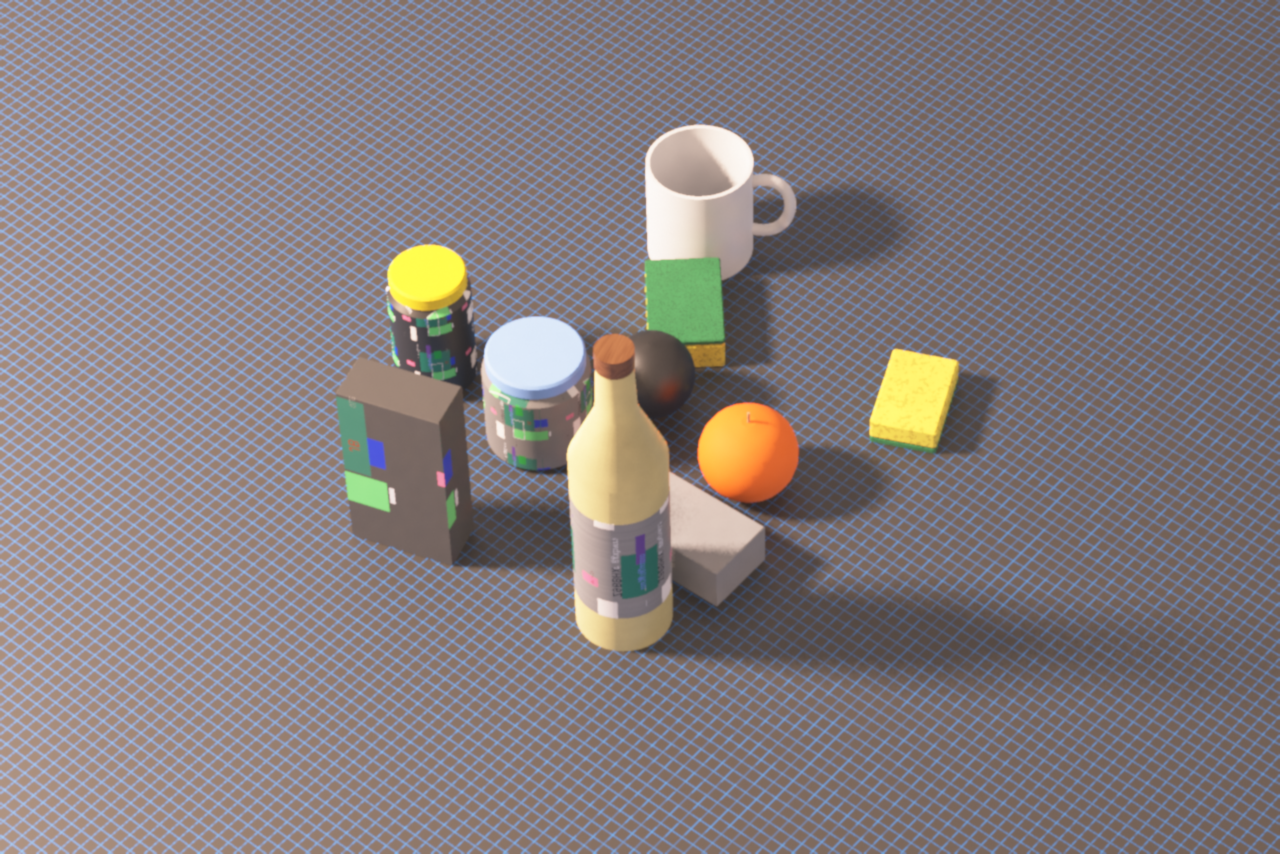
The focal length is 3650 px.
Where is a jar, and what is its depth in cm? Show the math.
Position in the image: (432, 315)
Edges: (390, 322), (473, 315)
Apparent size = √((473 − 390)² + (322 − 315)²) = 83 px
Real size ≈ 6.8 cm
Depth = focal length × real size / apparent size = 3650 × 6.8 / 83 = 299.0 cm
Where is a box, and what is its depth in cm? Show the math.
Position in the image: (405, 460)
Edges: (344, 466), (467, 456)
Apparent size = √((467 − 344)² + (466 − 456)²) = 123 px
Real size ≈ 9.8 cm
Depth = focal length × real size / apparent size = 3650 × 9.8 / 123 = 290.8 cm
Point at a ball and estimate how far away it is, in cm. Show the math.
Position in the image: (662, 372)
Edges: (658, 330), (670, 413)
Apparent size = √((670 − 658)² + (413 − 330)²) = 84 px
Real size ≈ 6.8 cm
Depth = focal length × real size / apparent size = 3650 × 6.8 / 84 = 295.5 cm
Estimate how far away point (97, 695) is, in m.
2.83
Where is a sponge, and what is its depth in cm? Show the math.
Position in the image: (688, 305)
Edges: (647, 314), (722, 311)
Apparent size = √((722 − 647)² + (314 − 311)²) = 75 px
Real size ≈ 6.3 cm
Depth = focal length × real size / apparent size = 3650 × 6.3 / 75 = 306.6 cm
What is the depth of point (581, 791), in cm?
275.4
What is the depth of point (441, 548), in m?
2.90
